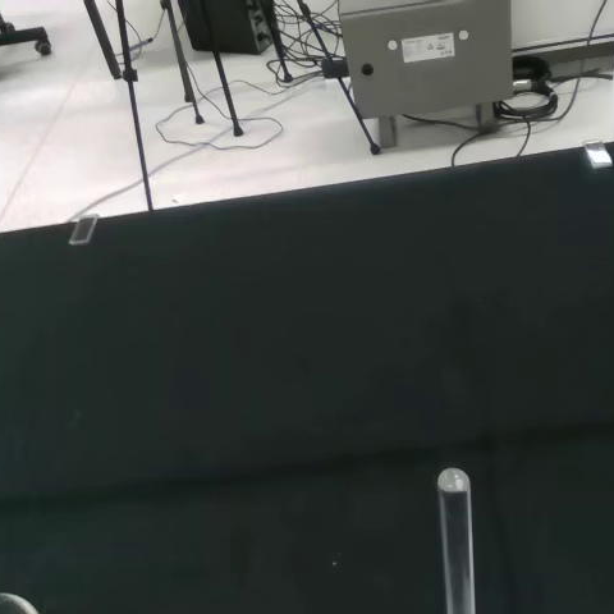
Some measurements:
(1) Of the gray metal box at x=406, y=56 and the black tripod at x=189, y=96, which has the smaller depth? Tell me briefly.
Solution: The nearer one is the gray metal box.
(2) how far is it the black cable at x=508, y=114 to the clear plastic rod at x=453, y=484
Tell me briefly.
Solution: Straight line: 2.230 m.
